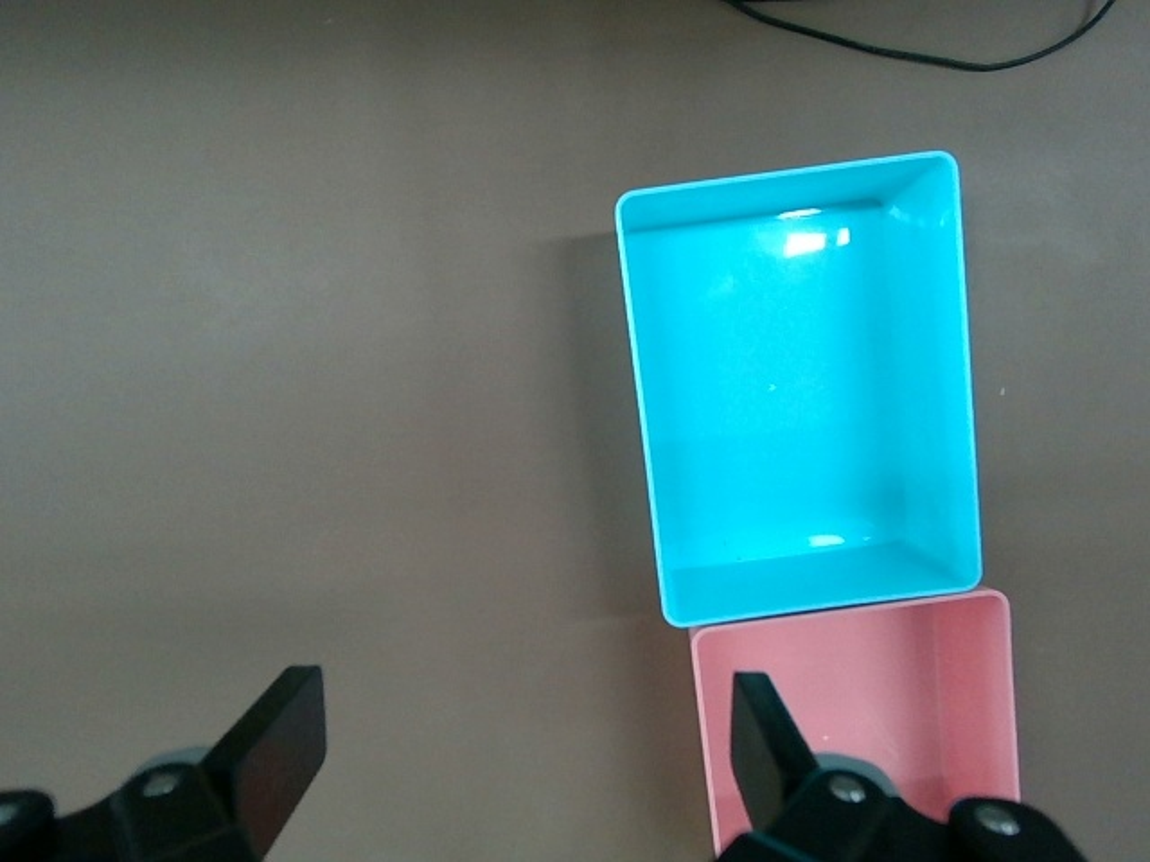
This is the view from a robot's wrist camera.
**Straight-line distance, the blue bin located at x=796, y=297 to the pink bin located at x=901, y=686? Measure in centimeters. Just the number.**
35.9

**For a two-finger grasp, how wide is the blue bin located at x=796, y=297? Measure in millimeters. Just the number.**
249

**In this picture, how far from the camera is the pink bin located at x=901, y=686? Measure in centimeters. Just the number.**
61.8

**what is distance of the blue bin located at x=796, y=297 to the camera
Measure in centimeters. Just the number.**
58.1

